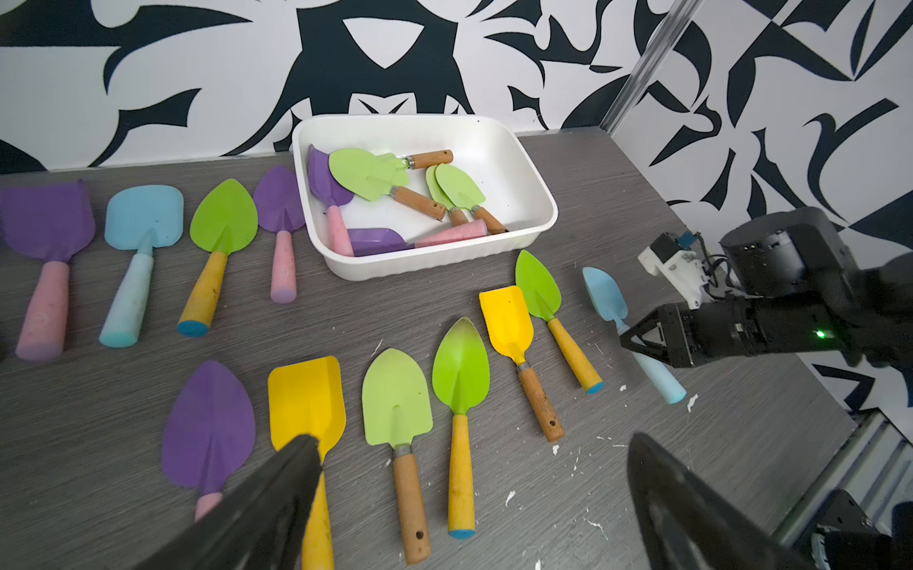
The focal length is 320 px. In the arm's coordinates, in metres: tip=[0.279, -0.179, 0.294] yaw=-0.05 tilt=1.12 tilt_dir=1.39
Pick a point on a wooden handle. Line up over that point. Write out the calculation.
Wooden handle: at (553, 430)
Where the gripper would land: (398, 501)
Offset right in the picture ≈ 0.164 m
Offset up in the picture ≈ 0.063 m
Picture right, in the arm's axes = (cos(yaw), sin(yaw)) = (cos(-0.05), sin(-0.05)) = (0.999, -0.050)
Picture up, in the arm's axes = (-sin(yaw), cos(yaw)) = (0.050, 0.999)
Move = offset right × picture right + offset up × picture up = 0.164 × (0.999, -0.050) + 0.063 × (0.050, 0.999) = (0.167, 0.055) m
Goal = tip + move = (0.279, -0.179) + (0.167, 0.055) = (0.446, -0.124) m
Distance to move = √(0.167² + 0.055²) = 0.176 m
Lined up to begin with (within 0.02 m)? 0.176 ≥ 0.02, so no
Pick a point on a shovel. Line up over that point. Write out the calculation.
Shovel: at (305, 384)
Where the gripper would land: (398, 501)
Offset right in the picture ≈ -0.105 m
Offset up in the picture ≈ 0.093 m
Picture right, in the arm's axes = (cos(yaw), sin(yaw)) = (cos(-0.05), sin(-0.05)) = (0.999, -0.050)
Picture up, in the arm's axes = (-sin(yaw), cos(yaw)) = (0.050, 0.999)
Move = offset right × picture right + offset up × picture up = -0.105 × (0.999, -0.050) + 0.093 × (0.050, 0.999) = (-0.100, 0.098) m
Goal = tip + move = (0.279, -0.179) + (-0.100, 0.098) = (0.179, -0.081) m
Distance to move = √((-0.100)² + 0.098²) = 0.140 m
Lined up to begin with (within 0.02 m)? 0.140 ≥ 0.02, so no
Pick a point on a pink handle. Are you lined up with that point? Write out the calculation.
Pink handle: at (283, 291)
Where the gripper would land: (398, 501)
Offset right in the picture ≈ -0.150 m
Offset up in the picture ≈ 0.182 m
Picture right, in the arm's axes = (cos(yaw), sin(yaw)) = (cos(-0.05), sin(-0.05)) = (0.999, -0.050)
Picture up, in the arm's axes = (-sin(yaw), cos(yaw)) = (0.050, 0.999)
Move = offset right × picture right + offset up × picture up = -0.150 × (0.999, -0.050) + 0.182 × (0.050, 0.999) = (-0.141, 0.189) m
Goal = tip + move = (0.279, -0.179) + (-0.141, 0.189) = (0.138, 0.010) m
Distance to move = √((-0.141)² + 0.189²) = 0.236 m
Lined up (within 0.02 m)? 0.236 ≥ 0.02, so no
